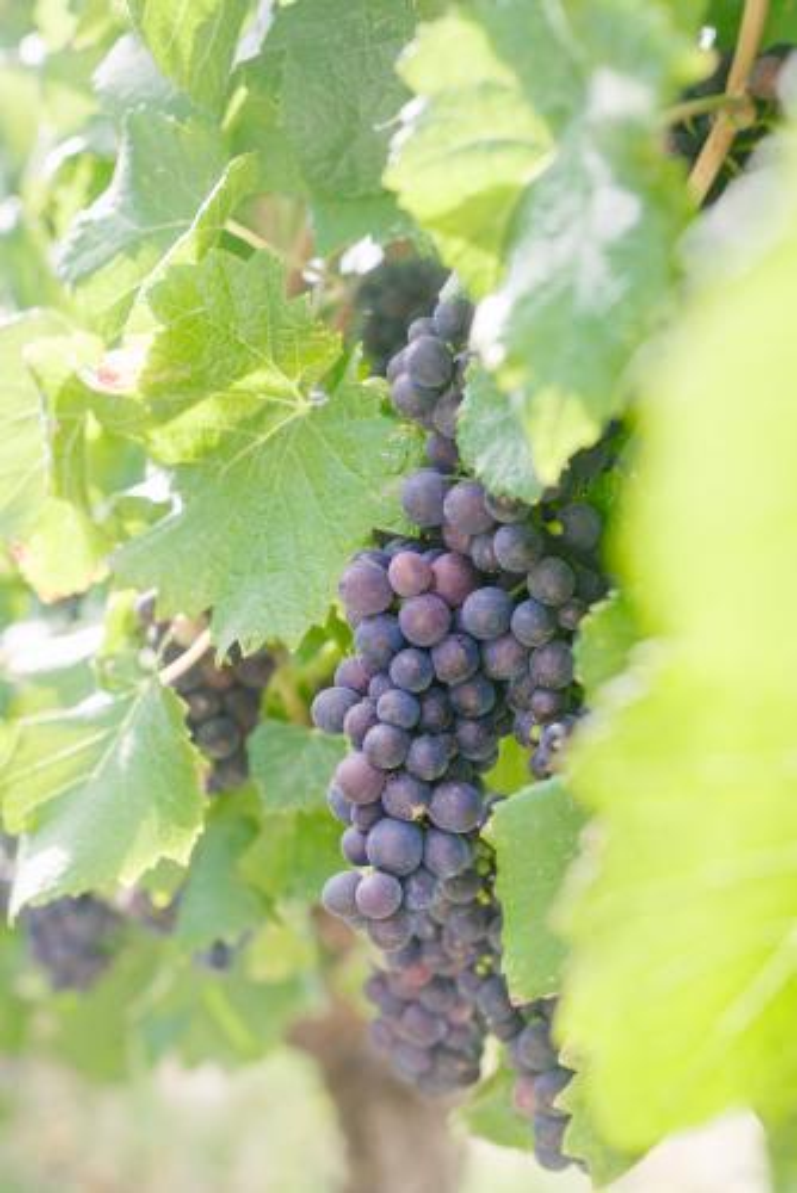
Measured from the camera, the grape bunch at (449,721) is 25.4 in away.
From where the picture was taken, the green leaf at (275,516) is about 27.9 in away.
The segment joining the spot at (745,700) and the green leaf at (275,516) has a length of 10.5 in.
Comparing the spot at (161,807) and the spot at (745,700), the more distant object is the spot at (161,807).
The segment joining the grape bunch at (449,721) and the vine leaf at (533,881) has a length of 1.8 in.
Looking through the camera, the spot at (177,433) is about 28.3 in away.
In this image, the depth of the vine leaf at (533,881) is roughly 25.0 in.
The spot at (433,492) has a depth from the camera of 25.4 in.
